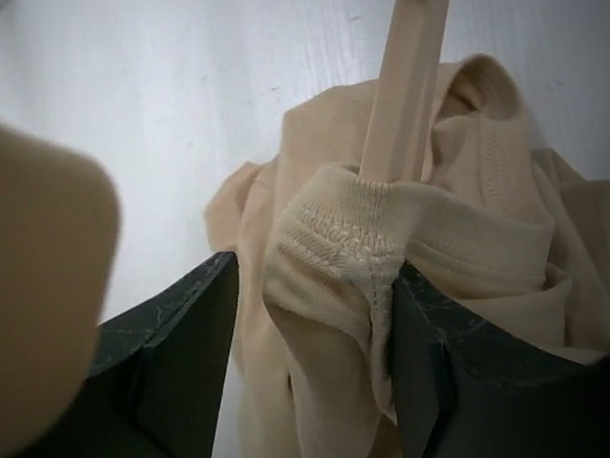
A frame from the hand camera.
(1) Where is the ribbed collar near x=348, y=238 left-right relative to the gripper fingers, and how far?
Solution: right 1.2 cm
